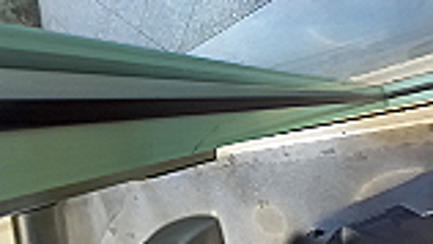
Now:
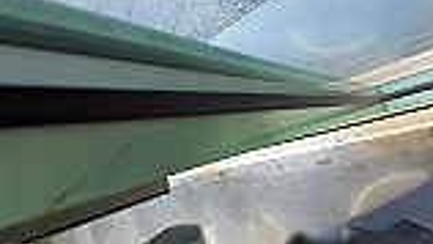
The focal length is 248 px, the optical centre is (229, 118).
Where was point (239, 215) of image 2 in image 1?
[245, 197]
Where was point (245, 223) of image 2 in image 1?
[250, 204]
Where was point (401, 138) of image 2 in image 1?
[401, 132]
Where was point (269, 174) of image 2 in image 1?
[275, 160]
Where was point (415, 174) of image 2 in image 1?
[412, 166]
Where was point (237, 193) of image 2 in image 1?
[244, 176]
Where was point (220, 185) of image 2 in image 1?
[229, 168]
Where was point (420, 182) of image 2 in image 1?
[416, 173]
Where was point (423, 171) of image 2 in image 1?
[419, 163]
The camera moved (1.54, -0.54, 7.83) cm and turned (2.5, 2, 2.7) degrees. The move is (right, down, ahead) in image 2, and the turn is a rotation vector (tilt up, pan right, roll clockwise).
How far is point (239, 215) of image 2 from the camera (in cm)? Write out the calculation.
In image 1: (245, 197)
Lens distortion: small
Corrected for the turn = (245, 197) rotated by (-2.5, -2, -2.7) degrees = (241, 208)
Parallax in y = 208 - 215 = -7 px, too small to triangulate
Depth by eye ~ 120.6 cm
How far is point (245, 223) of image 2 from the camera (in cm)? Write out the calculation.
In image 1: (250, 204)
Lens distortion: small
Corrected for the turn = (250, 204) rotated by (-2.5, -2, -2.7) degrees = (246, 215)
Parallax in y = 215 - 223 = -8 px, too small to triangulate
Depth by eye ~ 118.8 cm
